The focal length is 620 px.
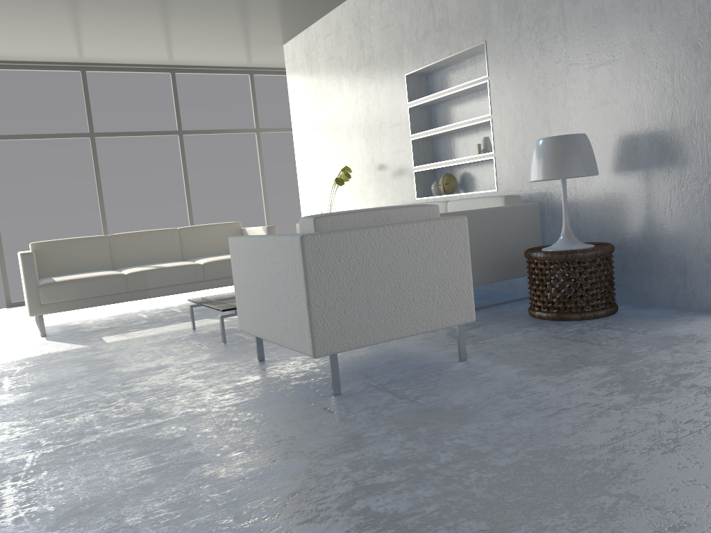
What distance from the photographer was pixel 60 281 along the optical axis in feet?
14.1

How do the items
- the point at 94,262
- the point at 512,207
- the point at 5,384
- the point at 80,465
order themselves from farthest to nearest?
1. the point at 94,262
2. the point at 512,207
3. the point at 5,384
4. the point at 80,465

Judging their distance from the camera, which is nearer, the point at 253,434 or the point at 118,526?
the point at 118,526

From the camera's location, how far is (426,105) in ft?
15.9

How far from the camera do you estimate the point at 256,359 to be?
293cm

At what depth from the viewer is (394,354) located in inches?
109

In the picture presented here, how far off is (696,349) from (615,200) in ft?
3.96

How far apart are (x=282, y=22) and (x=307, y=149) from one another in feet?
4.19

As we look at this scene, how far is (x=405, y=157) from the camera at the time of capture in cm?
499

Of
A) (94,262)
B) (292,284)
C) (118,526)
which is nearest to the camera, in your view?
(118,526)

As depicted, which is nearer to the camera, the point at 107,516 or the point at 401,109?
the point at 107,516

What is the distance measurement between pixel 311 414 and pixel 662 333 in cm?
160

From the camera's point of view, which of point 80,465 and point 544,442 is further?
point 80,465

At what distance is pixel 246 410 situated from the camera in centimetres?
217

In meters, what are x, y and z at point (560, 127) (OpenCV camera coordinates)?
(1.20, -0.82, 3.61)

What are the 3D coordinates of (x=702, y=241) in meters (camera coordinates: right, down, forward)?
(1.67, -0.12, 2.97)

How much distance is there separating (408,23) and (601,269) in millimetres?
2636

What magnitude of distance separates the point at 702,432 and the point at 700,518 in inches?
18.4

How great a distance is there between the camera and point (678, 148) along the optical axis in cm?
301

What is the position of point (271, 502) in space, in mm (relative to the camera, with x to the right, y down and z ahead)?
(-199, 556, 1449)

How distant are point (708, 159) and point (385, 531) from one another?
2.51 meters

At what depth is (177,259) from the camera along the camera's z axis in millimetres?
5283

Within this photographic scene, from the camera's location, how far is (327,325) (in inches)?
86.1
